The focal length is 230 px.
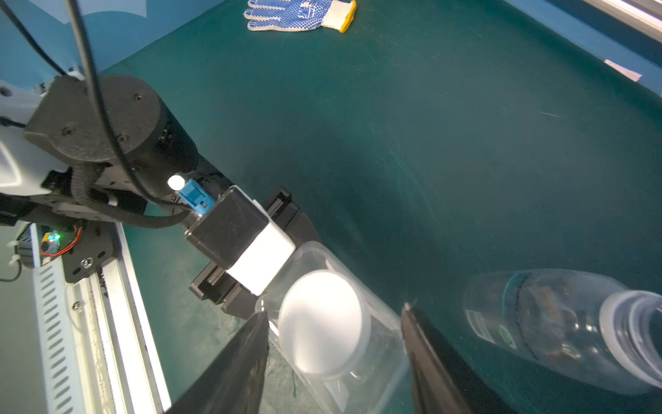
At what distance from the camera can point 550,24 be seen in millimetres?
386

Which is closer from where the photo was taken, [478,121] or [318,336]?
[318,336]

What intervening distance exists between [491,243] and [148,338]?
434 mm

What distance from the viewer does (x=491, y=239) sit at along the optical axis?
0.939ft

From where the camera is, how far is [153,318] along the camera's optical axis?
0.29 meters

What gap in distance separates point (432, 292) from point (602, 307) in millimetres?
156

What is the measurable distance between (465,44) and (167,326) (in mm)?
594

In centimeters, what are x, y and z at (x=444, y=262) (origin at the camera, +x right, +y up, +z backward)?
(13.9, -7.8, -28.3)

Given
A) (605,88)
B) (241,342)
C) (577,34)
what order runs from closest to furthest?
(241,342), (605,88), (577,34)

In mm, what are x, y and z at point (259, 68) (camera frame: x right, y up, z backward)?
(-132, 216, -429)

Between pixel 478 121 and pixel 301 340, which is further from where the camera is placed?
pixel 478 121

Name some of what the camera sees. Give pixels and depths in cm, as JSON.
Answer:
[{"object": "round bottle", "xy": [559, 329], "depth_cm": 14.3}, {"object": "white cap", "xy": [322, 328], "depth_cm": 9.4}, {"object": "blue-dotted glove", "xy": [301, 15], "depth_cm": 46.1}]

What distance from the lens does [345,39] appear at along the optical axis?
43.1 centimetres

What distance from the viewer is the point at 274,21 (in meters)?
0.46

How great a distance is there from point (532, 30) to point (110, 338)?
756mm

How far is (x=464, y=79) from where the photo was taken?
372 millimetres

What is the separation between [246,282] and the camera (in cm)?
12.8

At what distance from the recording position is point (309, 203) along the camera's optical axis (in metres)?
0.33
